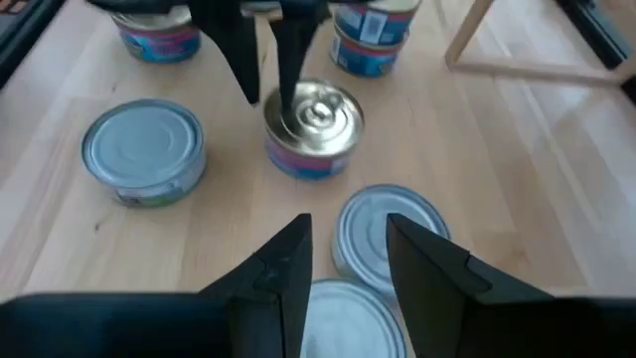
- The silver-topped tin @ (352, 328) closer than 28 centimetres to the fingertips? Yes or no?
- Yes.
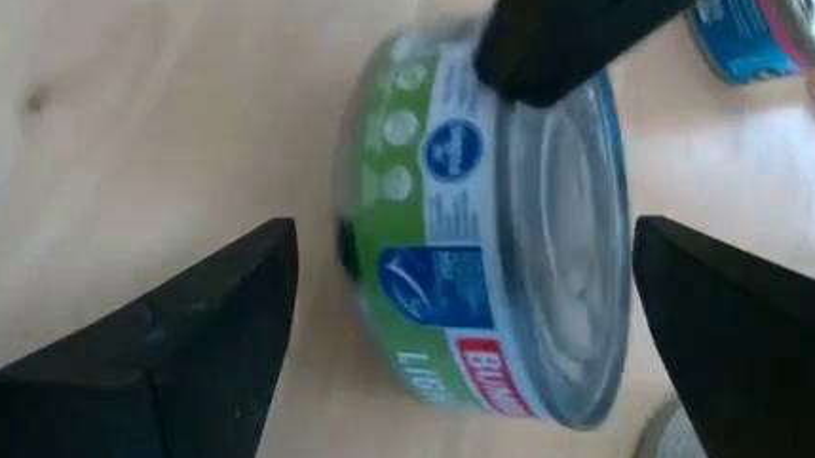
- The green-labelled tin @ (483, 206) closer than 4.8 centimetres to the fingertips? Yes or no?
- Yes.
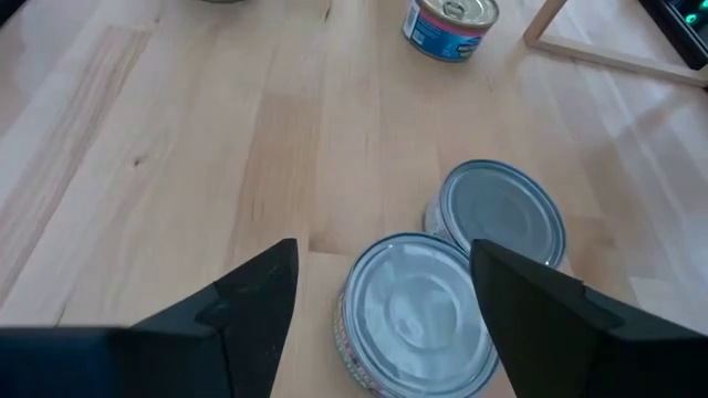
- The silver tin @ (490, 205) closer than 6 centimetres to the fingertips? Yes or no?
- No.
